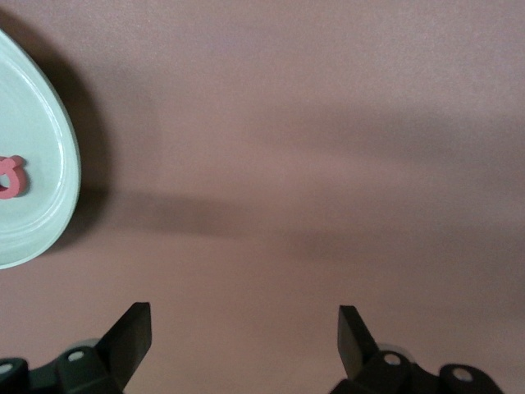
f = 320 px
Query: fingers to the pale mint green plate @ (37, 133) how far
Tell me briefly.
Result: About 20.5 centimetres straight-line.
